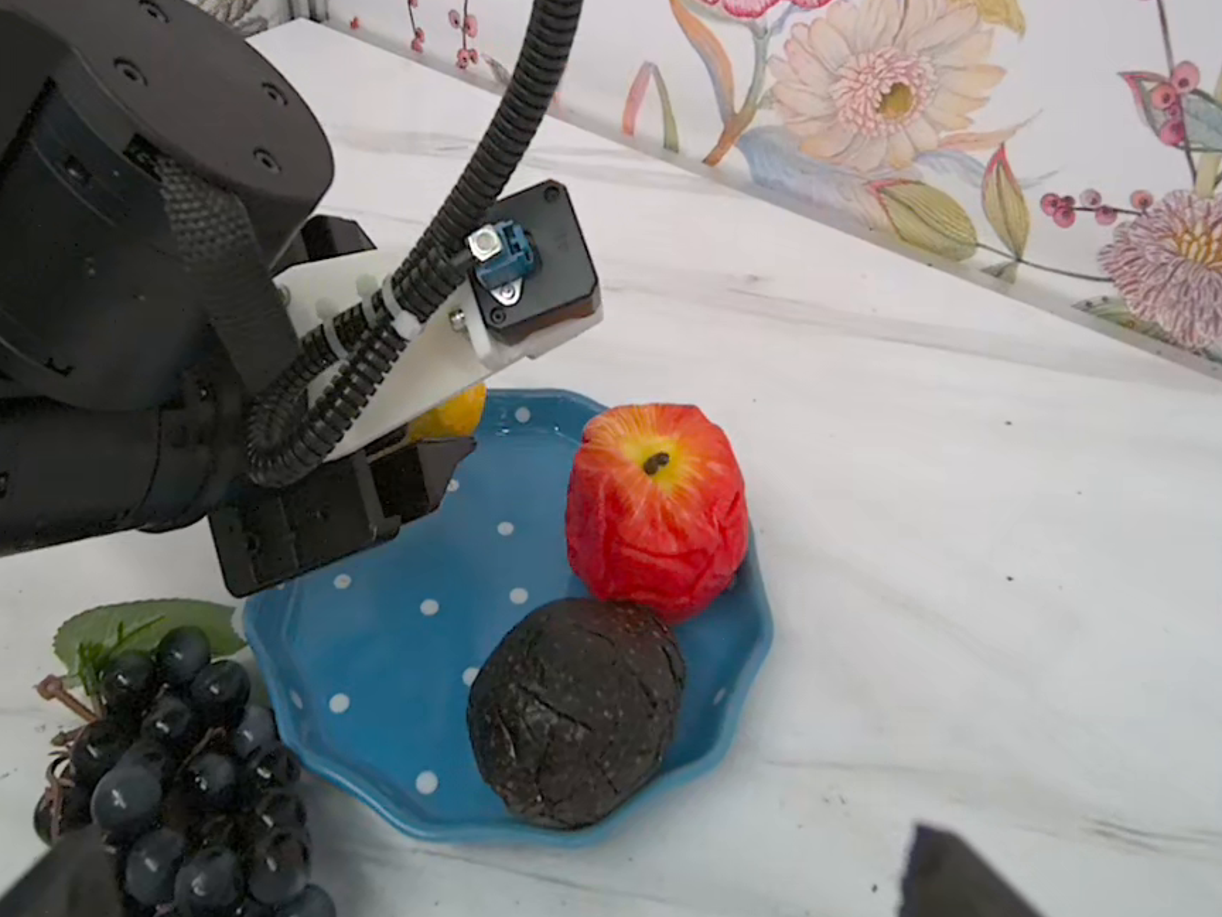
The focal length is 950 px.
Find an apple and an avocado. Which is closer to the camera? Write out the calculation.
Apple: at (652, 507), depth: about 32.6 cm
Avocado: at (574, 712), depth: about 27.8 cm
Comparison: 27.8 < 32.6
Answer: avocado
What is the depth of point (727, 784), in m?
0.326
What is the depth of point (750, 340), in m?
0.508
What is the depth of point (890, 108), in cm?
57.2
